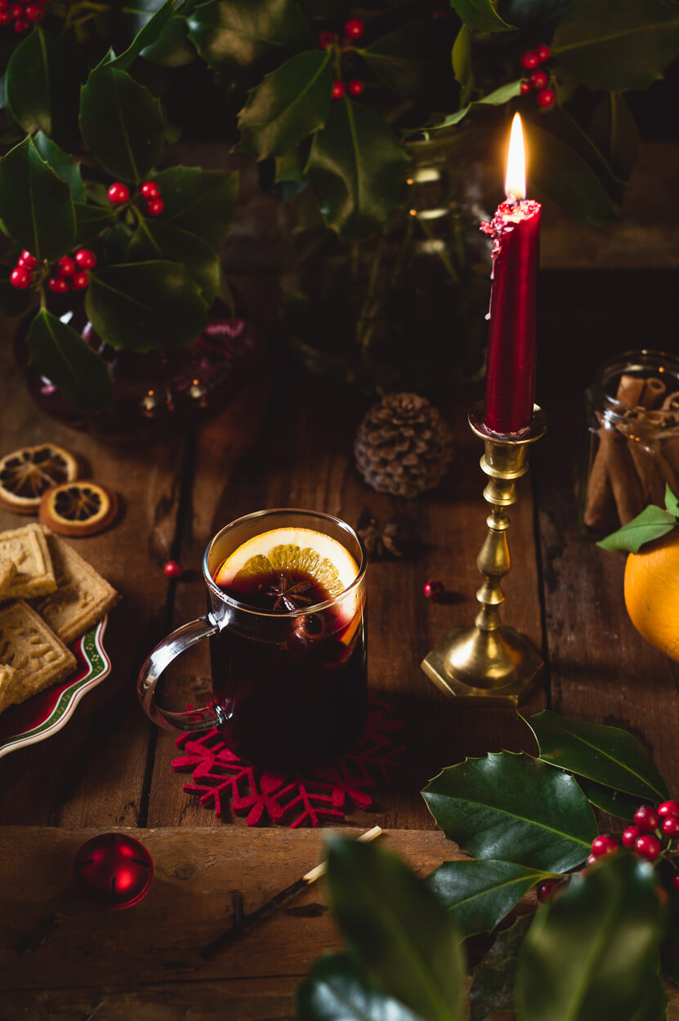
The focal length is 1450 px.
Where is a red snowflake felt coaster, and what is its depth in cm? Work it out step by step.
Location: (293, 789)
Endpoints: (185, 787), (397, 764)
Apparent span = √((397 − 185)² + (787 − 764)²) = 213 px
True span ≈ 10.0 cm
Depth = focal length × true span / apparent span = 1450 × 10.0 / 213 = 68.1 cm
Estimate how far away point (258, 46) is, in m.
0.726
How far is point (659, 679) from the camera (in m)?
0.728
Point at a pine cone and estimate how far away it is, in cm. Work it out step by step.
Location: (404, 445)
Endpoints: (401, 495), (404, 393)
Apparent span = √((404 − 401)² + (495 − 393)²) = 102 px
True span ≈ 5.8 cm
Depth = focal length × true span / apparent span = 1450 × 5.8 / 102 = 82.5 cm
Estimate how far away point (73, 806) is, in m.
0.674
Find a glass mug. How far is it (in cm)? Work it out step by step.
Location: (274, 661)
Endpoints: (262, 764), (293, 510)
Apparent span = √((293 − 262)² + (764 − 510)²) = 256 px
True span ≈ 11.6 cm
Depth = focal length × true span / apparent span = 1450 × 11.6 / 256 = 65.7 cm
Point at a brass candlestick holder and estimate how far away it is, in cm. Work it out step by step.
Location: (489, 640)
Endpoints: (479, 702), (534, 405)
Apparent span = √((534 − 479)² + (702 − 405)²) = 302 px
True span ≈ 14.9 cm
Depth = focal length × true span / apparent span = 1450 × 14.9 / 302 = 71.5 cm
